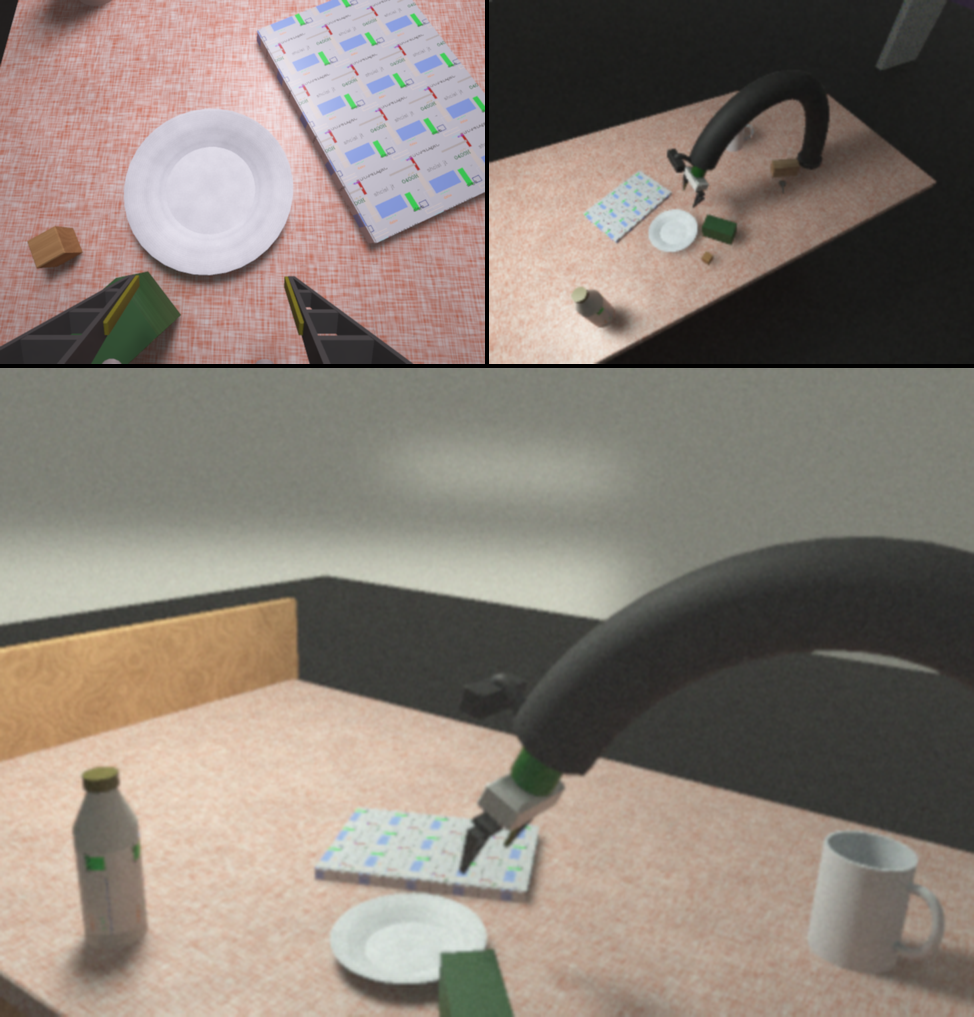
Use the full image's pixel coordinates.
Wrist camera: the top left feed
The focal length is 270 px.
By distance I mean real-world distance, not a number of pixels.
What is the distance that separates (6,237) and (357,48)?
36.6cm

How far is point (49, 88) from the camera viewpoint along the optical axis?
27.5cm

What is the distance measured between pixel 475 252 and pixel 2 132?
0.444 metres

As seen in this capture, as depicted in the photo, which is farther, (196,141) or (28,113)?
(28,113)

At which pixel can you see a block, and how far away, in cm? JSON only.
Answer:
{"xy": [138, 322], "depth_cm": 16.6}

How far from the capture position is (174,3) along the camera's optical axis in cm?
29.6

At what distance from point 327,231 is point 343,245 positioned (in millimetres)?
17

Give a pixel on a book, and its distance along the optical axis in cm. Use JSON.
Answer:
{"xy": [382, 108], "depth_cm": 23.9}

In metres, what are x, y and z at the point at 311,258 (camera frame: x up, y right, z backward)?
(-0.064, 0.058, -0.224)

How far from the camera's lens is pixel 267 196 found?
0.228 metres

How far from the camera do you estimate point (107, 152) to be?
25.5 centimetres

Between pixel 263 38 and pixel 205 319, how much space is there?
260mm

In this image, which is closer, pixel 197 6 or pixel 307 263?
pixel 307 263

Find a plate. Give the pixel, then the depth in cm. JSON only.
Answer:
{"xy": [208, 191], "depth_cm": 23.7}

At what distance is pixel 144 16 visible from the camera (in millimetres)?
293

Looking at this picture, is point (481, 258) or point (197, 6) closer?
point (481, 258)

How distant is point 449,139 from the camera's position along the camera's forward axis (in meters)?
0.229

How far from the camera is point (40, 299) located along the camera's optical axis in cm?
22.5

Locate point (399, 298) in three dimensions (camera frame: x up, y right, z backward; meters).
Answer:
(-0.093, 0.125, -0.214)

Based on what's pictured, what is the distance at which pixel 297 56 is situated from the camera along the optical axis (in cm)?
25.6
